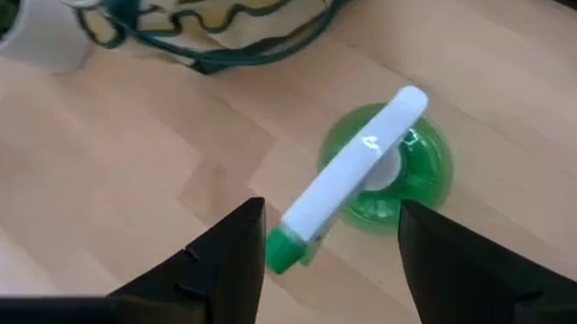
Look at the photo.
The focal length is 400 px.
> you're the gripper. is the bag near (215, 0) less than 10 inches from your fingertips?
Yes.
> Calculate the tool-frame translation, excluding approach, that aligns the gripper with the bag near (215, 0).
2.3 inches left; 2.2 inches up.
